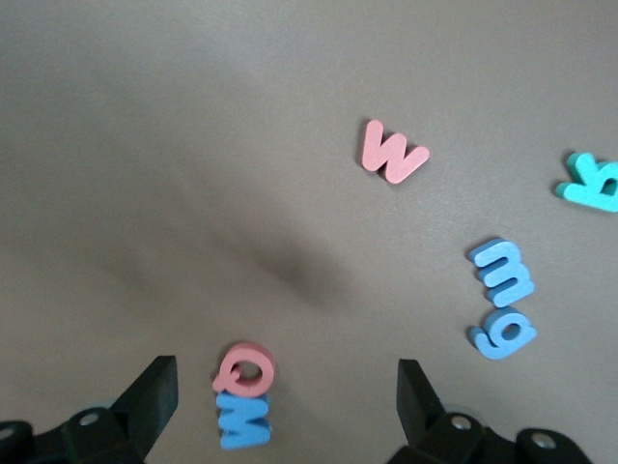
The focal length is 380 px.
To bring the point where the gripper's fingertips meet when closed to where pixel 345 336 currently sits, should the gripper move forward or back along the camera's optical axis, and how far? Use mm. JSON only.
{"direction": "forward", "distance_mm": 60}

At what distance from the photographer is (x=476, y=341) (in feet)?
0.71

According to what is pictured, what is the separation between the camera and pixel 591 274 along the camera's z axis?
0.707ft

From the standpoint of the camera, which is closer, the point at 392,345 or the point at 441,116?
the point at 441,116

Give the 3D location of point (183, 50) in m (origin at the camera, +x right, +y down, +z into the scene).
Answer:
(-0.065, -0.094, 0.188)

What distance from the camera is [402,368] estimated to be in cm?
14.2

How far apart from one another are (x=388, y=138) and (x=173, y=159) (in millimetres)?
114

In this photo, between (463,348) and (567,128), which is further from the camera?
(463,348)

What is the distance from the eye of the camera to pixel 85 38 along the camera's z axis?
7.34 inches

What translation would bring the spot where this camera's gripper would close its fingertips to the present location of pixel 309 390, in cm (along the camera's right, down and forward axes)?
(0.9, 3.3, 6.8)

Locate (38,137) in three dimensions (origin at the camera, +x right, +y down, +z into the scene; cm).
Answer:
(-14.5, -5.2, 19.7)

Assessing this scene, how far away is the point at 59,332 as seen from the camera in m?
0.22

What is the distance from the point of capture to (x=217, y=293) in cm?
21.7

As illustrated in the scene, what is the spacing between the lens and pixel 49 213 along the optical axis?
8.10 inches

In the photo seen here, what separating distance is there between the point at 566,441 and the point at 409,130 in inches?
5.88

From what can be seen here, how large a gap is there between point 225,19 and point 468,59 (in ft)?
0.41

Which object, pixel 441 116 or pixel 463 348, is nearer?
pixel 441 116

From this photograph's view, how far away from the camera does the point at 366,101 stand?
7.63 inches

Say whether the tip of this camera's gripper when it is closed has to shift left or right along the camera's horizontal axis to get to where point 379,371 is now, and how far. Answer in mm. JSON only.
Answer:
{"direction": "right", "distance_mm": 52}

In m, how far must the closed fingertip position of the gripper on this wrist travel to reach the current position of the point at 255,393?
0.07

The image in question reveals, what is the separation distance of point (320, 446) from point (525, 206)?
7.61 inches

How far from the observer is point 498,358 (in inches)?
8.70

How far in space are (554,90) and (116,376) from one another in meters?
0.30

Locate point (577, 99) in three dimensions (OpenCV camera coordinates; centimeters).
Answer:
(13.9, -7.2, 19.4)

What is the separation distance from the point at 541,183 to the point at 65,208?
26.3 cm
